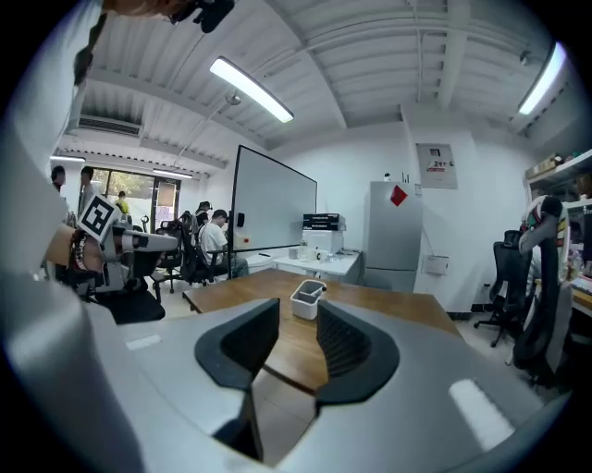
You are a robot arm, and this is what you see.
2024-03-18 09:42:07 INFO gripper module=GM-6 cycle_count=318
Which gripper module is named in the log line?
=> The log line names module GM-6.
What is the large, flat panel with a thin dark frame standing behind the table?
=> A whiteboard
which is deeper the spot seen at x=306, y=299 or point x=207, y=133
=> point x=207, y=133
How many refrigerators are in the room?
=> There is one refrigerator.
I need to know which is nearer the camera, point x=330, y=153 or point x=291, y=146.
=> point x=330, y=153
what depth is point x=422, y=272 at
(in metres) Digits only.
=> 1.26
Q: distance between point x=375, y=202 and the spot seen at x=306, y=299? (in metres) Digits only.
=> 1.15
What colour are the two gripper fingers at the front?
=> Black
